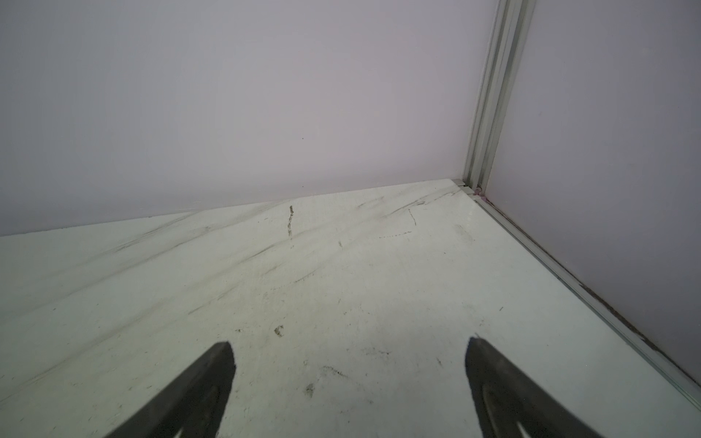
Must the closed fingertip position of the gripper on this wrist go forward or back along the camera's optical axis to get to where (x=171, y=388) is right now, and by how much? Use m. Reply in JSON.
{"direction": "back", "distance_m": 0.024}

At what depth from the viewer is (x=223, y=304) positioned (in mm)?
246

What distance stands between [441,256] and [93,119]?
481 mm

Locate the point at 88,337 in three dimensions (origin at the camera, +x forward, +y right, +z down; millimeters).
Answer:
(225, -237, 108)

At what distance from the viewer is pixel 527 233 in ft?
1.181

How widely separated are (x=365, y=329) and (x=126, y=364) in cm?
20.1

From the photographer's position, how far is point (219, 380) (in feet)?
0.285

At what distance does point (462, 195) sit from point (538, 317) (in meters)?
0.201

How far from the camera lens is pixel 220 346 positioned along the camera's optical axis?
0.292ft

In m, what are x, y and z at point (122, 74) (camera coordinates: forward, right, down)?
(0.310, -0.282, -0.162)

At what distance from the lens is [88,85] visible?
12.20 inches

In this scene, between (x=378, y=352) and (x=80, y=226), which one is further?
(x=80, y=226)

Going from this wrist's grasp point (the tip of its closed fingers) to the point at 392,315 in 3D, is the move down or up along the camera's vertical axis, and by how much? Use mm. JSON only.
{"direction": "down", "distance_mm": 40}

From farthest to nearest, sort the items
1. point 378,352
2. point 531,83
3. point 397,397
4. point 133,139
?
point 133,139, point 531,83, point 378,352, point 397,397

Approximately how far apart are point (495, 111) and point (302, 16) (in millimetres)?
306

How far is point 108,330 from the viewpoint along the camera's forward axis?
0.753ft

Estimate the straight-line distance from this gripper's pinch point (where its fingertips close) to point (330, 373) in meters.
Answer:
0.118

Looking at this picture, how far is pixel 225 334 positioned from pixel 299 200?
0.710 feet

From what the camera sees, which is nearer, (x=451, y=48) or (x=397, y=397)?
(x=397, y=397)

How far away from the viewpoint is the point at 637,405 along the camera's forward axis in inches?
6.56

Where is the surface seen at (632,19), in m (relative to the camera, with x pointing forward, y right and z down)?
(0.221, 0.258, -0.162)

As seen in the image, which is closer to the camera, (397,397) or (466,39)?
(397,397)

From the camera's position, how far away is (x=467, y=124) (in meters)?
0.414

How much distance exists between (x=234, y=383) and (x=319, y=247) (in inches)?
6.07

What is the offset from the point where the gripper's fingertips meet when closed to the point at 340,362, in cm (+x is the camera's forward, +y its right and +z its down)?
(10.3, -0.4, 6.3)

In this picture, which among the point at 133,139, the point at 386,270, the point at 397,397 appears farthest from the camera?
the point at 133,139

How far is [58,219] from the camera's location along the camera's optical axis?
389mm
